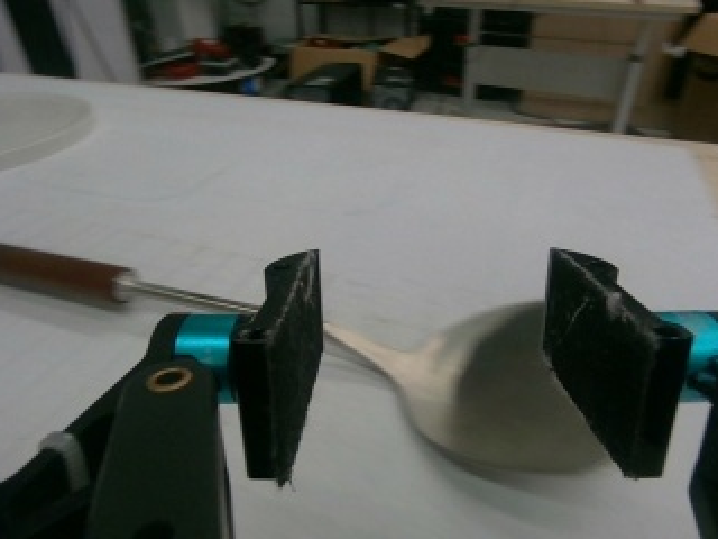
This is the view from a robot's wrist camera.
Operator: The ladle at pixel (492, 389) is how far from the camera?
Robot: 17.3 cm
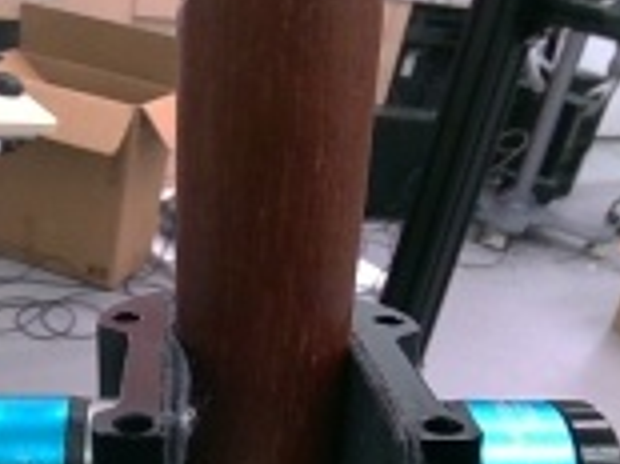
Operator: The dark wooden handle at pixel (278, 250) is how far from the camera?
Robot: 8.8 cm
